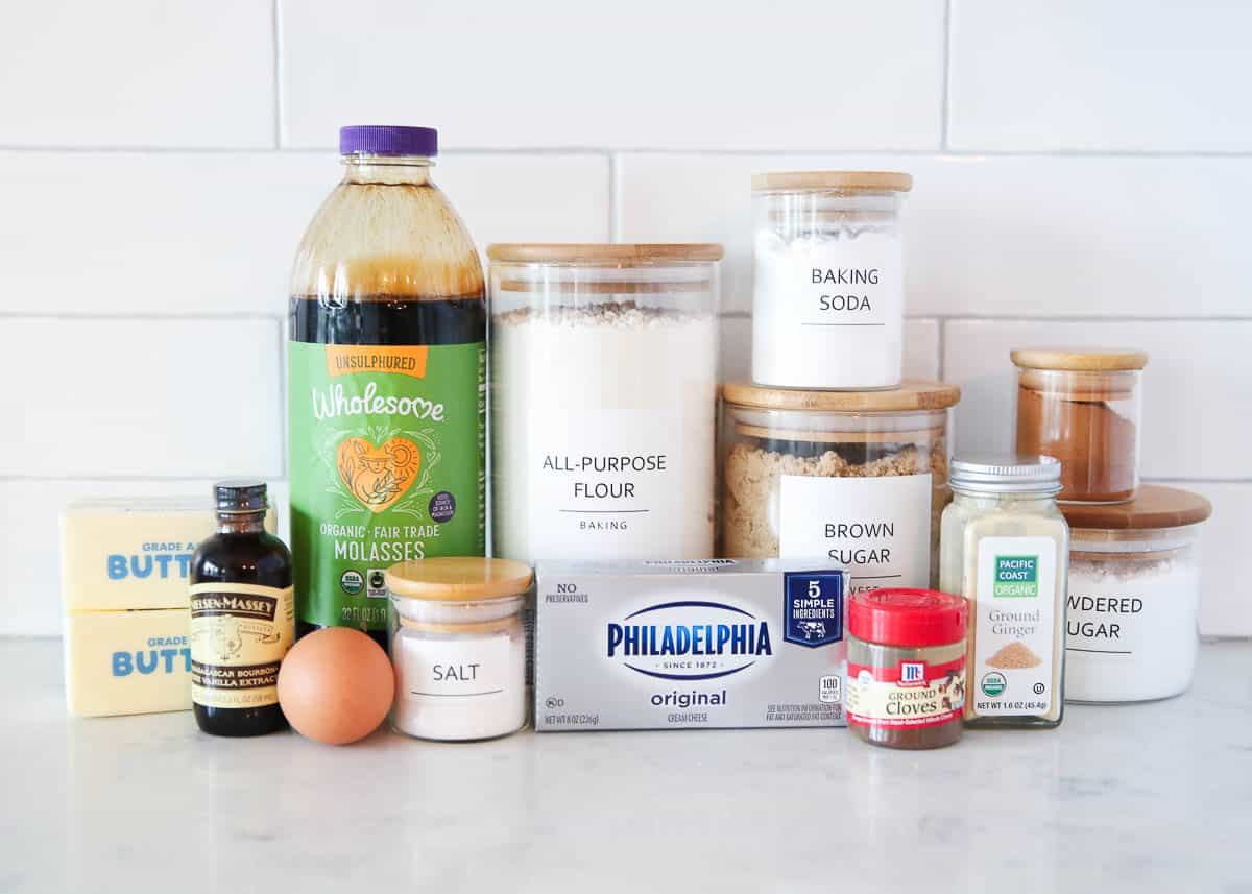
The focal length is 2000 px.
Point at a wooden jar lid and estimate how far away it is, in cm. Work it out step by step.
Position in the image: (605, 254)
Edges: (487, 254), (722, 254)
Span in pixels = 722 − 487 = 235 px
Physical span ≈ 9.9 cm
Distance = focal length × physical span ÷ span in pixels = 2000 × 9.9 ÷ 235 = 84.3 cm
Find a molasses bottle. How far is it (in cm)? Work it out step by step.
Position in the image: (382, 382)
Edges: (370, 633), (396, 126)
Span in pixels = √((396 − 370)² + (633 − 126)²) = 508 px
Physical span ≈ 21.3 cm
Distance = focal length × physical span ÷ span in pixels = 2000 × 21.3 ÷ 508 = 83.9 cm
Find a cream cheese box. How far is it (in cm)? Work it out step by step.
Position in the image: (690, 644)
Edges: (534, 649), (845, 642)
Span in pixels = √((845 − 534)² + (649 − 642)²) = 311 px
Physical span ≈ 12.7 cm
Distance = focal length × physical span ÷ span in pixels = 2000 × 12.7 ÷ 311 = 81.7 cm
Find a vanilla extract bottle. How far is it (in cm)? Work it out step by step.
Position in the image: (240, 614)
Edges: (236, 735), (245, 480)
Span in pixels = √((245 − 236)² + (735 − 480)²) = 255 px
Physical span ≈ 10.3 cm
Distance = focal length × physical span ÷ span in pixels = 2000 × 10.3 ÷ 255 = 80.8 cm
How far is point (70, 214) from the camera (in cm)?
93.1
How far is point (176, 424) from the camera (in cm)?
94.5
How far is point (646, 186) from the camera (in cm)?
93.2
